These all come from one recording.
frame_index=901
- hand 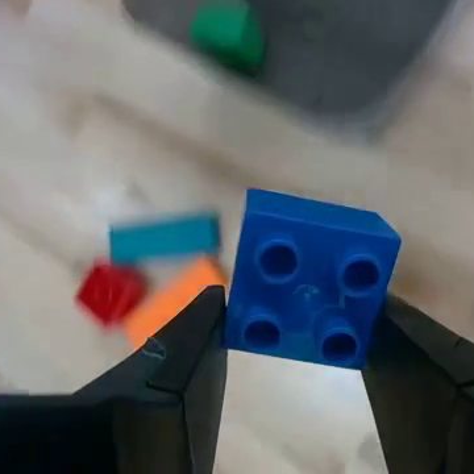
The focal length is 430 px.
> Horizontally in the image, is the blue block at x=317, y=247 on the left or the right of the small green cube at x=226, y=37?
Right
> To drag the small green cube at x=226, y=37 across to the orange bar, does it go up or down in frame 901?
Down
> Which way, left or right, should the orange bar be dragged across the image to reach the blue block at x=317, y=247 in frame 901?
Right
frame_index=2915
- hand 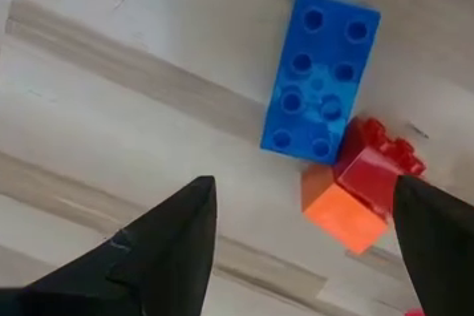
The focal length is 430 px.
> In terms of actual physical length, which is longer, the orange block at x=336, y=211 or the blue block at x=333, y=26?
The blue block
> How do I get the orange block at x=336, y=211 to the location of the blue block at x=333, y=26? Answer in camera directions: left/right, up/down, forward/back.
0.1 inches to the left; 2.8 inches up; 0.7 inches back
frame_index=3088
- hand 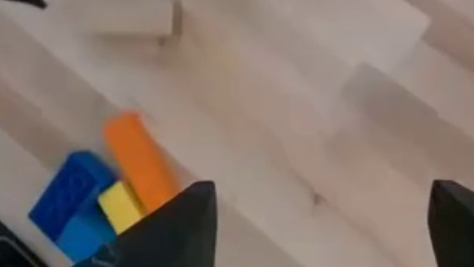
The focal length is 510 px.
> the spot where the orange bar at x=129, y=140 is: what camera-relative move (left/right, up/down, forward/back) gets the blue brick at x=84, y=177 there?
1.3 inches to the right; 1.0 inches up; 0.1 inches back
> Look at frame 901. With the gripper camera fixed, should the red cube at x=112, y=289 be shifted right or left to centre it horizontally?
Right
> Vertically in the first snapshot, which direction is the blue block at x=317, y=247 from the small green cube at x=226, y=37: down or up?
Down
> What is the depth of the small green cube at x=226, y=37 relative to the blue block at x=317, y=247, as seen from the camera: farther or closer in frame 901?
Farther
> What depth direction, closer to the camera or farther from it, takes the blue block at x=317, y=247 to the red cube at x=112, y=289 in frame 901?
Farther
